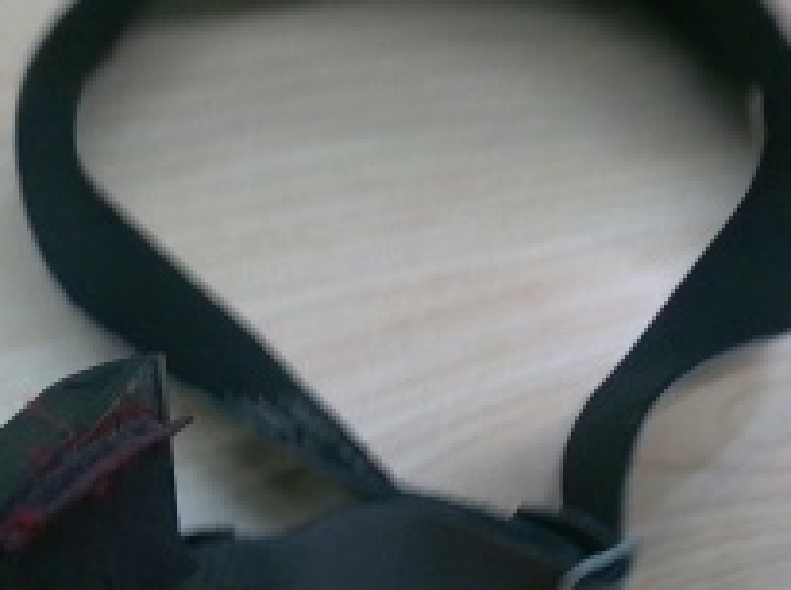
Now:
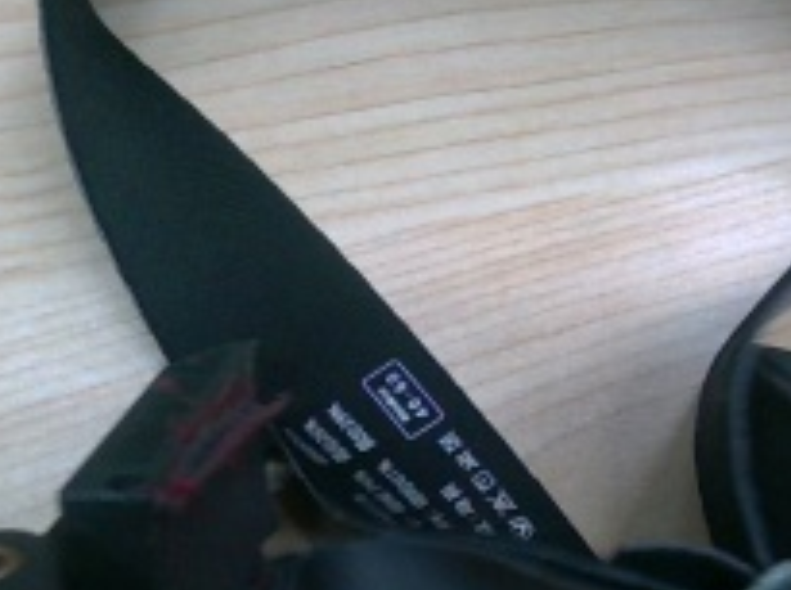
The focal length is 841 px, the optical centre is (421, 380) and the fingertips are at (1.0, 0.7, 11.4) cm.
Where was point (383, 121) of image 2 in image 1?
[310, 215]
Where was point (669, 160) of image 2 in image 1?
[538, 237]
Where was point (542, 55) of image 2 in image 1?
[435, 162]
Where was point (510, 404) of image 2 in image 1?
[410, 426]
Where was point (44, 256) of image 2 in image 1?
[36, 326]
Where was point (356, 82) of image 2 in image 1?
[289, 186]
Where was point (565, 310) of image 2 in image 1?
[456, 354]
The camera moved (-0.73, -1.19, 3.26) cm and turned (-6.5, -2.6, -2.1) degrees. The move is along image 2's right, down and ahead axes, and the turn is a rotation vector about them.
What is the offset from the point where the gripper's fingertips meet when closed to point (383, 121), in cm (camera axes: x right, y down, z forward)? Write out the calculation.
Same point in image 1: (310, 215)
Lens distortion: small
With the camera's turn undone = (310, 215) rotated by (6.5, 2.6, 2.1) degrees = (354, 111)
Parallax in x = 354 - 383 = -29 px
Pixels from centre = 354 - 421 = -67 px
Depth = (focal length * move right - pixels from centre * move ahead) / parallax = (841 * (-0.73) - (-67) * 3.26) / (-29) = (-613.93 - (-218.42)) / (-29) = -395.51 / (-29) = 13.6 cm
Right of the camera = (x - centre x) * depth / focal length = (383 - 421) * 13.6 / 841 = -0.6 cm
Down from the camera = (y - centre y) * depth / focal length = (121 - 380) * 13.6 / 841 = -4.2 cm
Offset = (right, down, depth) - fingertips = (-0.6, -4.2, 13.6) - (1.0, 0.7, 11.4) = (-1.6, -4.9, 2.2) cm
If I closed now, would that point be between the fingertips? no
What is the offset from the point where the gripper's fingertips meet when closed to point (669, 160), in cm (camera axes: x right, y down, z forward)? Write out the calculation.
Same point in image 1: (538, 237)
Lens distortion: small
With the camera's turn undone = (538, 237) rotated by (6.5, 2.6, 2.1) degrees = (588, 140)
Parallax in x = 588 - 669 = -81 px
Pixels from centre = 588 - 421 = 167 px
Depth = (focal length * move right - pixels from centre * move ahead) / parallax = (841 * (-0.73) - 167 * 3.26) / (-81) = (-613.93 - 544.42) / (-81) = -1158.35 / (-81) = 14.3 cm
Right of the camera = (x - centre x) * depth / focal length = (669 - 421) * 14.3 / 841 = 4.2 cm
Down from the camera = (y - centre y) * depth / focal length = (160 - 380) * 14.3 / 841 = -3.7 cm
Offset = (right, down, depth) - fingertips = (4.2, -3.7, 14.3) - (1.0, 0.7, 11.4) = (3.2, -4.4, 2.9) cm
If I closed now, would that point be between the fingertips? no
